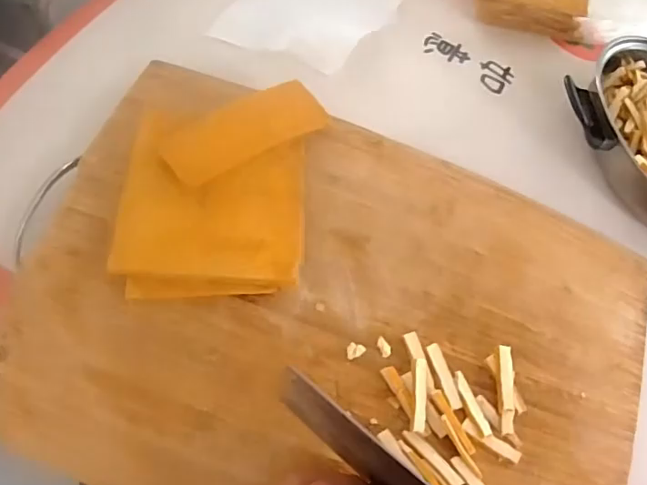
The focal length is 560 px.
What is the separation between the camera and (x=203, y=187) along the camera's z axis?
0.395 m

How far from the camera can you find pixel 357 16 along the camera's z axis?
56.0 cm

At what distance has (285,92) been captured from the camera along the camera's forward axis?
1.461 ft

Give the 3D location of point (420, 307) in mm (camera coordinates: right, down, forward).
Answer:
(71, 47, 402)

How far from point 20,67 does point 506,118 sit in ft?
1.632

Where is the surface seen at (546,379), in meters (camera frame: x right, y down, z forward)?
(0.167, 0.100, 0.387)

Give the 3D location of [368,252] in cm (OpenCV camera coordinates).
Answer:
(3.3, 0.7, 41.8)

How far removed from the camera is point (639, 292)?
43.7 cm

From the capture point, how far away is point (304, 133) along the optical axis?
438mm

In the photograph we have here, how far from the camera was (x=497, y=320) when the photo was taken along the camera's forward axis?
1.330 ft

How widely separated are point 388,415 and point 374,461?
0.033m

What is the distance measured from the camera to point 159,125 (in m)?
0.416

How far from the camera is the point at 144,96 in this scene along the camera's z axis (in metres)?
0.439

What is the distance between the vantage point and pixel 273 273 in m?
0.380
